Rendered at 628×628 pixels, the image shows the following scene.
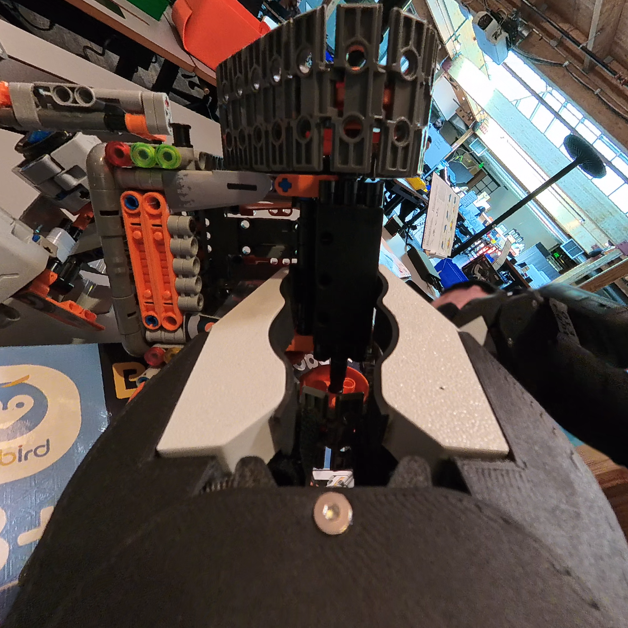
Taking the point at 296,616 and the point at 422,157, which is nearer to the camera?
the point at 296,616

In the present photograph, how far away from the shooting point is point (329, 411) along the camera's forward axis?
12.6 cm

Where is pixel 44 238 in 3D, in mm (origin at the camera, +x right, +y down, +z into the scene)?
(-101, -29, 123)

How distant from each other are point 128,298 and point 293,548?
0.118 meters

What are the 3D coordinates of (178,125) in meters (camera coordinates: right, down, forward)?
(-0.052, -0.074, 0.121)

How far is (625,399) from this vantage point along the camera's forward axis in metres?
0.326

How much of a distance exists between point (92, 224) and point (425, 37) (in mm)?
138

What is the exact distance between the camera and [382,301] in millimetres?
104

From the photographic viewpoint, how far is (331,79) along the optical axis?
0.081 meters

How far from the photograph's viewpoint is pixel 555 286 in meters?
0.276

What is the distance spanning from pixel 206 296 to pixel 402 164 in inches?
3.97

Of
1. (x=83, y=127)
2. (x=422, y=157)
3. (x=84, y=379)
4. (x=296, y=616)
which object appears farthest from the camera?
(x=84, y=379)

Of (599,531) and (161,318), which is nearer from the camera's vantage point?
(599,531)

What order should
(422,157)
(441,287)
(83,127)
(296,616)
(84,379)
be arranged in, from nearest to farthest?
1. (296,616)
2. (422,157)
3. (83,127)
4. (84,379)
5. (441,287)

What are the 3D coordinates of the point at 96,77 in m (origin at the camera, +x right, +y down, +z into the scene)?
(-0.255, -0.283, 0.372)

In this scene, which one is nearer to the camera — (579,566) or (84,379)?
(579,566)

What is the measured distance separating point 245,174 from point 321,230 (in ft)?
0.117

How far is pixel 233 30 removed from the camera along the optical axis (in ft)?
4.579

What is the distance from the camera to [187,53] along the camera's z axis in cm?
143.7

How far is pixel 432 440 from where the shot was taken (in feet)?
0.207

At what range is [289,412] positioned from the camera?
7.7cm

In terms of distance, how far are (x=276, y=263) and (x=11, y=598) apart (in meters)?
0.141

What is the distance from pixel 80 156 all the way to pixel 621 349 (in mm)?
318
